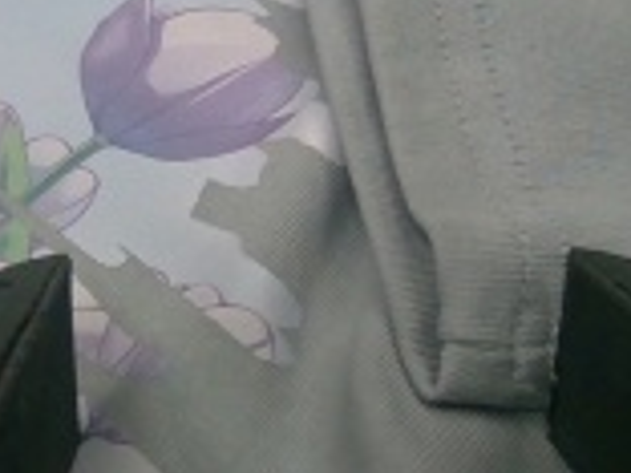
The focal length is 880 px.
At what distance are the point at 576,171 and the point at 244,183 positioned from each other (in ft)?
0.15

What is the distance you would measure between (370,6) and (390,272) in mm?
41

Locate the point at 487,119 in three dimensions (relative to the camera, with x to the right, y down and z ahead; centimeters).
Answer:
(2.0, -1.4, 10.5)

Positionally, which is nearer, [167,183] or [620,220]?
[620,220]

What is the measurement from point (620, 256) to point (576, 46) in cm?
3.4

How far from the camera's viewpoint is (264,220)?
12.0 cm

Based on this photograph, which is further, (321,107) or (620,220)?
(321,107)

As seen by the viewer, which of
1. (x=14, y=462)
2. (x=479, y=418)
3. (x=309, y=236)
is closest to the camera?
(x=14, y=462)

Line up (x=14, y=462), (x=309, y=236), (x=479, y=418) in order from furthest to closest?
(x=309, y=236), (x=479, y=418), (x=14, y=462)

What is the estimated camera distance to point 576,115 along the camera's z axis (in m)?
0.11

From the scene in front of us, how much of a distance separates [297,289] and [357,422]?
2.2 centimetres

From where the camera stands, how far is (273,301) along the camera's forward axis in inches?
4.45

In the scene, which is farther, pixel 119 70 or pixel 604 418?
pixel 119 70

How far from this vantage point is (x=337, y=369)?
0.10 metres

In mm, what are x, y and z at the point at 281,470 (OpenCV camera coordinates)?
(-4, 27, 100)

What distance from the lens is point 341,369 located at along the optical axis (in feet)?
0.34

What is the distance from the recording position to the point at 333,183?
11.7 cm

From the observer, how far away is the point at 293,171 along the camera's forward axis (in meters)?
0.12

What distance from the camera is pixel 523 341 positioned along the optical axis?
0.299 ft

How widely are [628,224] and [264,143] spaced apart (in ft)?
0.17

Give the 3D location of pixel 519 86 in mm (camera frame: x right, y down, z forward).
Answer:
(24, -18, 108)

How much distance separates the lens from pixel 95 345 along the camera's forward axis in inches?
4.26
